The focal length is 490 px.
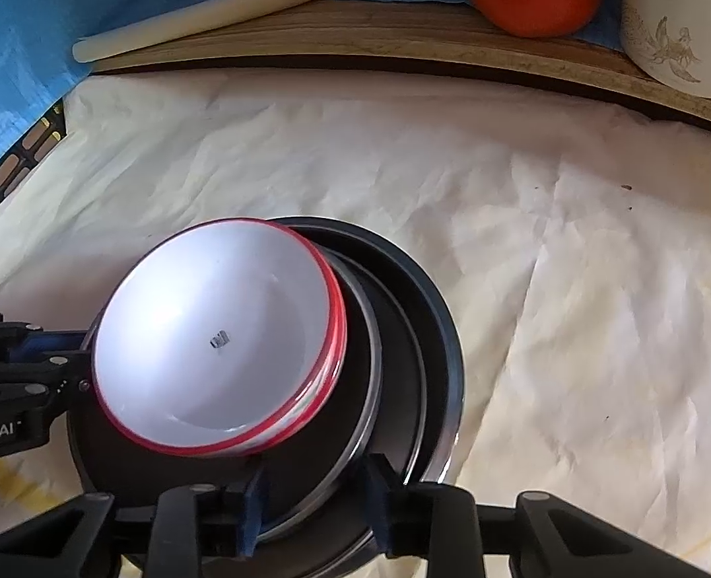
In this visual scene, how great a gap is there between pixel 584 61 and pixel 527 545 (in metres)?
0.213

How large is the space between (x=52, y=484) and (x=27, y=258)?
182 millimetres

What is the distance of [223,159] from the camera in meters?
0.314

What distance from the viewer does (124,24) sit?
12.45 inches

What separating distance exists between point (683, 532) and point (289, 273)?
0.182 metres

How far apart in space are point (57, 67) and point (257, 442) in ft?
1.236

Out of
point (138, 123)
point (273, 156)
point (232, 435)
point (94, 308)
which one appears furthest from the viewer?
point (138, 123)

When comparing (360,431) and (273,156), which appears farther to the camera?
(273,156)

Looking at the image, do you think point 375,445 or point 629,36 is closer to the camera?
point 375,445

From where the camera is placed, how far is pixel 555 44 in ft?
0.678

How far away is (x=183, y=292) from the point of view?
6.24 inches

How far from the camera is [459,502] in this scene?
0.087 meters

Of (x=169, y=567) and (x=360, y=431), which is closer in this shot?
(x=169, y=567)

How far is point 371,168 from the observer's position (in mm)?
278

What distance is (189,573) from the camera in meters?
0.058

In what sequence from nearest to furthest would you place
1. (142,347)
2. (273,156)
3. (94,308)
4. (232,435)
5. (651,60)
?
(232,435)
(142,347)
(651,60)
(94,308)
(273,156)

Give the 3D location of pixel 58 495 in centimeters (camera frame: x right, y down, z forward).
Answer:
(-16.1, 10.9, 21.3)

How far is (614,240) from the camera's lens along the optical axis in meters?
0.220

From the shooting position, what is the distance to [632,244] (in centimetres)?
21.6

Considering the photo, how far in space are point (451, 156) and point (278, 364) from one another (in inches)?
7.01

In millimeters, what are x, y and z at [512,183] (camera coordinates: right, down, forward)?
(84, -57, 249)

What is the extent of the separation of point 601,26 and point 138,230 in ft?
0.973

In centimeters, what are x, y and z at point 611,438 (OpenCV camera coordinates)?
(10.6, 5.7, 17.5)
